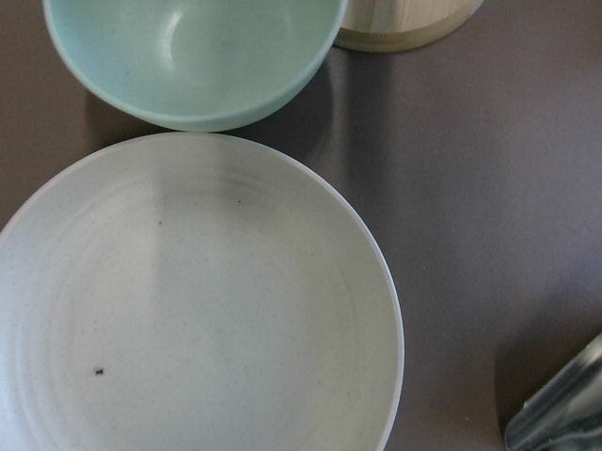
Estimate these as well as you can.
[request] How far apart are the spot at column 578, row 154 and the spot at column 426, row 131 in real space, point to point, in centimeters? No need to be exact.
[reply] 9
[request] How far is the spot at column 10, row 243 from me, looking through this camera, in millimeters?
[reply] 207
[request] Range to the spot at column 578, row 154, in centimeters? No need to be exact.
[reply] 24
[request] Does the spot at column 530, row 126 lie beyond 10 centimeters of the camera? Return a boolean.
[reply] true
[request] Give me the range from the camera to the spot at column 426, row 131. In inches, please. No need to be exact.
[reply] 10
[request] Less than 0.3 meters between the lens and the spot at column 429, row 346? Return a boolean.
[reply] true
